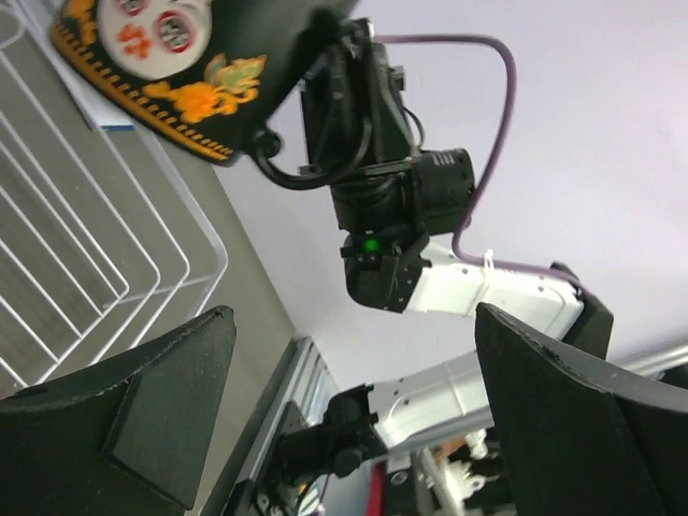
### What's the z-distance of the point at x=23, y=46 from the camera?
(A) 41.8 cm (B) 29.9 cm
(A)

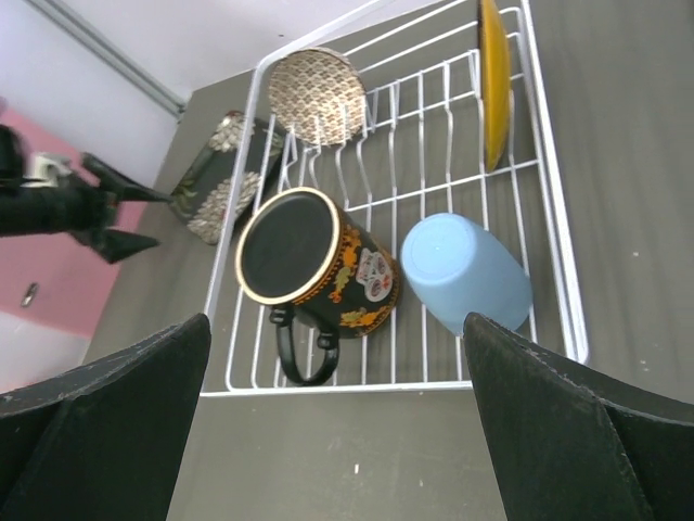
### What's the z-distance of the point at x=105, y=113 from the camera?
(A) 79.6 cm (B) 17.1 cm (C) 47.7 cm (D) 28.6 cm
(A)

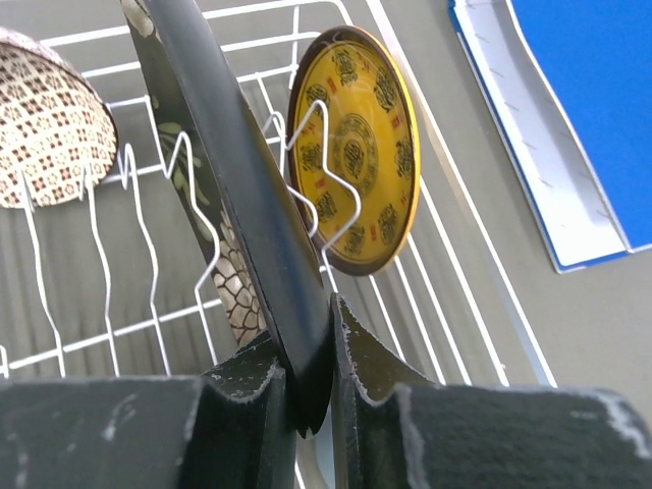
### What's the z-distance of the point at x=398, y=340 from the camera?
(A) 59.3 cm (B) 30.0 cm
(B)

